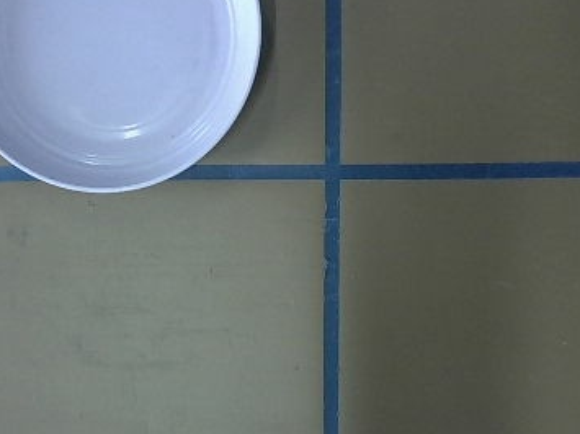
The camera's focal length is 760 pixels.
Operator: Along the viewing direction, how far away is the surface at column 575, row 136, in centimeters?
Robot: 48.1
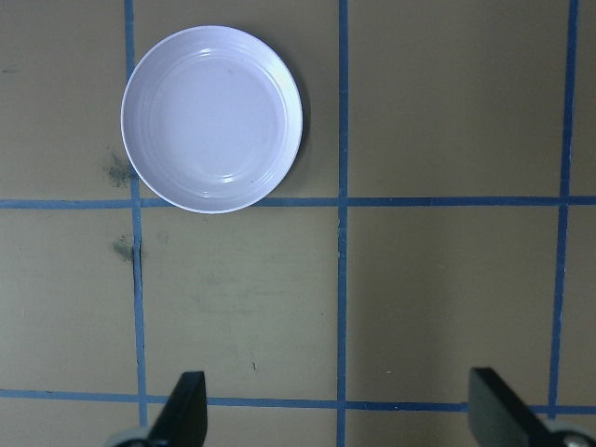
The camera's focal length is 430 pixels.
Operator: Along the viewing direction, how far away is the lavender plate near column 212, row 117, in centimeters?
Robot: 48.7
